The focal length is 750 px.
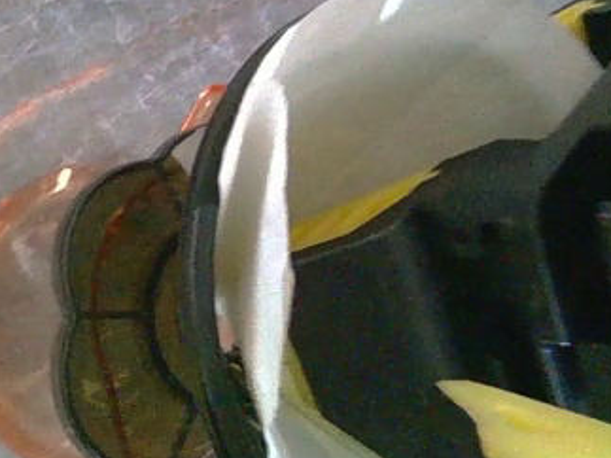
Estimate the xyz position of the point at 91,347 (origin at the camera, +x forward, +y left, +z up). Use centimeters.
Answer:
(16.4, 4.8, -2.6)

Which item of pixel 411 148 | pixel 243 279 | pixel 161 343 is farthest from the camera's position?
pixel 161 343

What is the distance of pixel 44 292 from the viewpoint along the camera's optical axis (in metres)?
0.249

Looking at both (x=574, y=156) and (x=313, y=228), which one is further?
(x=313, y=228)

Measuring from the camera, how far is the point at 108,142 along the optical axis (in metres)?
0.271

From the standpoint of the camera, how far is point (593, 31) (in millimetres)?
175

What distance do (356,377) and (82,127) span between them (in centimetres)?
16.7

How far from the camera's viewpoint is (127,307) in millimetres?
171

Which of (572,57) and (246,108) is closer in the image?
(246,108)

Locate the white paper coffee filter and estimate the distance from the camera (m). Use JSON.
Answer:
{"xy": [405, 69], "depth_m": 0.138}

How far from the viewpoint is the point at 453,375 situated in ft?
0.408

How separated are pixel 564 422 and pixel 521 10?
0.085 m

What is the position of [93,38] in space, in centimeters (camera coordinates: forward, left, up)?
(27.3, 8.1, 7.3)

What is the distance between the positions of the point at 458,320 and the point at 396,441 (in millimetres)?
30

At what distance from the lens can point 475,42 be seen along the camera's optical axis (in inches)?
5.56

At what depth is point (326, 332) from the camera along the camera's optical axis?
0.140m

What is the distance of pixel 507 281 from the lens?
11.5 cm

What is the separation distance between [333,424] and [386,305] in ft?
0.127
